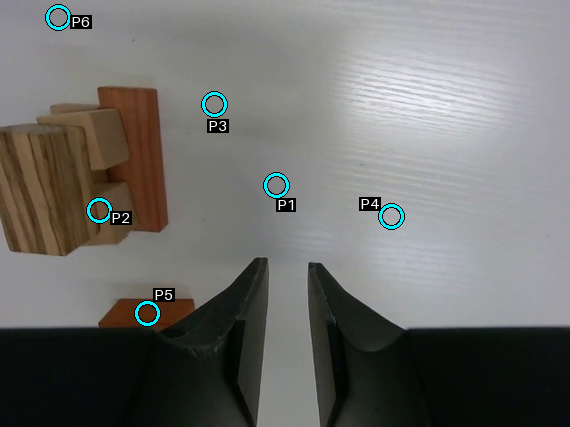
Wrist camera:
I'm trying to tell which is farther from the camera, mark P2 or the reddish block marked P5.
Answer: reddish block marked P5
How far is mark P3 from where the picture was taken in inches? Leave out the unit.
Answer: 8.3
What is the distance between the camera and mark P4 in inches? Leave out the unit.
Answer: 9.0
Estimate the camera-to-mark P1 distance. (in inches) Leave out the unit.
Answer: 8.9
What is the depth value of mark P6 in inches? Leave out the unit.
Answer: 7.9
